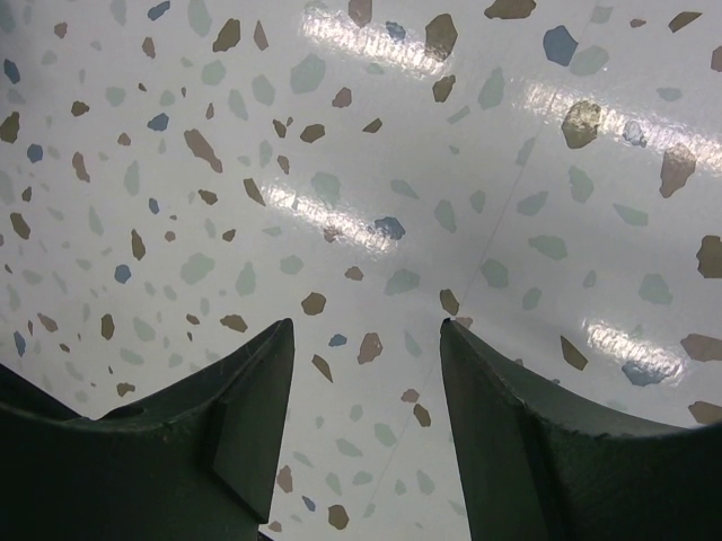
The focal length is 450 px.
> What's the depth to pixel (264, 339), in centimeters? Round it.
12cm
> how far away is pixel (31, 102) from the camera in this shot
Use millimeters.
282mm
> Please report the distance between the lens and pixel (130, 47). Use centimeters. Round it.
25cm
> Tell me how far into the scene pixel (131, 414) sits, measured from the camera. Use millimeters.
71mm
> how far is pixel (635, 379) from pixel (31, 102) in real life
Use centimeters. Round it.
38cm
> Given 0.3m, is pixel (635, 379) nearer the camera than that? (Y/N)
Y
